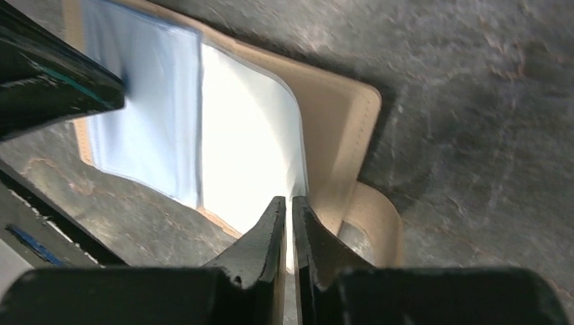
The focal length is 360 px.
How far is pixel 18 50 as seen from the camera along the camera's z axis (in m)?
0.13

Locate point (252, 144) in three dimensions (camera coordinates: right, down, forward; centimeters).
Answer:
(-1.5, -0.8, 15.7)

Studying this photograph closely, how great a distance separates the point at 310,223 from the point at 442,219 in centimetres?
5.9

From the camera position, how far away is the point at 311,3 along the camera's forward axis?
12.1cm

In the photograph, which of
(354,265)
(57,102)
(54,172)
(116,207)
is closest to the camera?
(354,265)

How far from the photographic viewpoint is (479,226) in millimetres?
129

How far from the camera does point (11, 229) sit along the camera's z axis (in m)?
0.38

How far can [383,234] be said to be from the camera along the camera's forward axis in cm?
14.7

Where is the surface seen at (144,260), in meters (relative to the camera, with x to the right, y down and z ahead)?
(-0.107, 0.074, 0.274)

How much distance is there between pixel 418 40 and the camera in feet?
0.36

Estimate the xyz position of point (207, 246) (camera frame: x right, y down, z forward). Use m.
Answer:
(-0.048, 0.052, 0.223)

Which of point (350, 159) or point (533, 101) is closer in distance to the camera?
point (533, 101)

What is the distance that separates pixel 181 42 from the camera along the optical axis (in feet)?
0.49

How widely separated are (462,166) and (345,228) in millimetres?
56

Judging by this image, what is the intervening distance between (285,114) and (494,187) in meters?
0.08

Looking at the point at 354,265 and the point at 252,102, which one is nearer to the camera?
the point at 354,265

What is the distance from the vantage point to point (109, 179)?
24.3cm

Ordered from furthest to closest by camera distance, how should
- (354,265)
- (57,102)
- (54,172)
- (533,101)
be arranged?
(54,172) → (57,102) → (533,101) → (354,265)

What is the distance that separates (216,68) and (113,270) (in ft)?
0.41

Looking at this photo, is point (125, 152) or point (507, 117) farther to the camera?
point (125, 152)

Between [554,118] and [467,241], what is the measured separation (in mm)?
54

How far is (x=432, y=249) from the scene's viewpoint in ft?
0.47

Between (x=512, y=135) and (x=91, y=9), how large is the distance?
181mm
